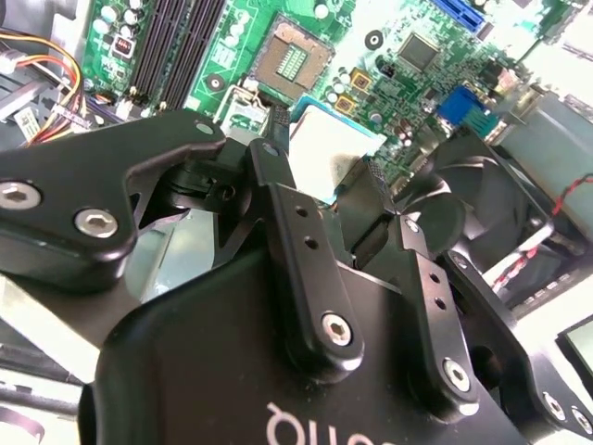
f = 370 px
So which is further, the socket at 292,60 or the cpu at 334,140? Format: JSON
=> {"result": "socket"}
Measure the socket at 292,60 to the cpu at 334,140, straight line. I need it in cm. Format: JSON
=> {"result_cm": 11.1}
Is the socket at 292,60 more than 7 centimeters wide, edge to edge? Format: JSON
=> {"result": false}
